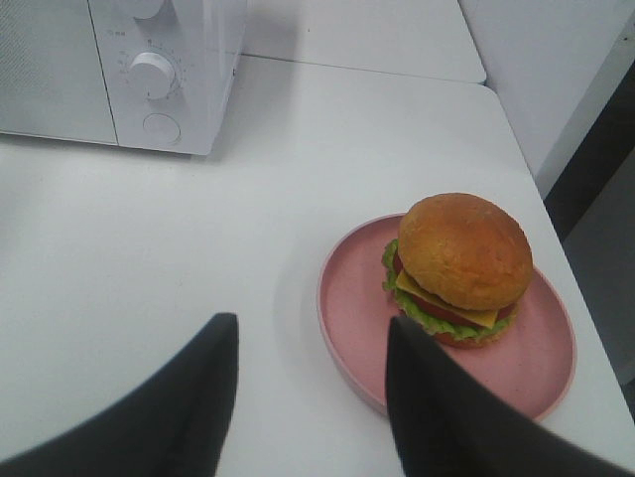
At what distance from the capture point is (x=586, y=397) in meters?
0.38

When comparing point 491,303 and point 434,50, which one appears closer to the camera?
point 491,303

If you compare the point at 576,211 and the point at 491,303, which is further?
the point at 576,211

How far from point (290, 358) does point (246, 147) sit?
0.25 meters

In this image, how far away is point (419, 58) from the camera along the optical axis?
0.69 meters

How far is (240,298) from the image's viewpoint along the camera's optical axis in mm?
410

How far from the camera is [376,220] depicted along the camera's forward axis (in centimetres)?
43.7

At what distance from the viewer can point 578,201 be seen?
892 mm

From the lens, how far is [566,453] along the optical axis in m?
0.07

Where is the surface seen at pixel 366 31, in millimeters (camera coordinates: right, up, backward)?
(72, 279, -737)

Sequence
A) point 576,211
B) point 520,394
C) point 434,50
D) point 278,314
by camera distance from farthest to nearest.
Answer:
point 576,211, point 434,50, point 278,314, point 520,394

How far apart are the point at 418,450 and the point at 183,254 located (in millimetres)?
353

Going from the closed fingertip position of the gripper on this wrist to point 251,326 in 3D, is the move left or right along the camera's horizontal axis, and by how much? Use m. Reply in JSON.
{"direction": "left", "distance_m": 0.053}

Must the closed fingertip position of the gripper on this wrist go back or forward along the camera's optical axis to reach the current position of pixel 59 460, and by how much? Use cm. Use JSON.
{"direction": "back", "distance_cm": 5.6}

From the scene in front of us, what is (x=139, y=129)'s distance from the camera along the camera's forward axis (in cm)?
48.5

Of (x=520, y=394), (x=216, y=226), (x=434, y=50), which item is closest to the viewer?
(x=520, y=394)

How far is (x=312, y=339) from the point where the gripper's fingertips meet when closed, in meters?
0.28

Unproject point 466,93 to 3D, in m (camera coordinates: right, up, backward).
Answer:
(0.192, 0.163, -0.644)

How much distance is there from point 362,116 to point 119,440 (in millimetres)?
553

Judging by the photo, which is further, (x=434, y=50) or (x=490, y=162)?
(x=434, y=50)

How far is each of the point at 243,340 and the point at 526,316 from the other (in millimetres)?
228

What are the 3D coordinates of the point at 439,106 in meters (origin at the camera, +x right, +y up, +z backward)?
(0.150, 0.141, -0.619)

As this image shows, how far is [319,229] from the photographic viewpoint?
0.47 meters

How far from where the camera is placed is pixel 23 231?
44.5 cm

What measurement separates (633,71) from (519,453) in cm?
53.2

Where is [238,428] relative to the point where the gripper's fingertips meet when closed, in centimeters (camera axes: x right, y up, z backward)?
(-5.4, -11.0, -21.9)

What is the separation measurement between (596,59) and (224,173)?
1.219 ft
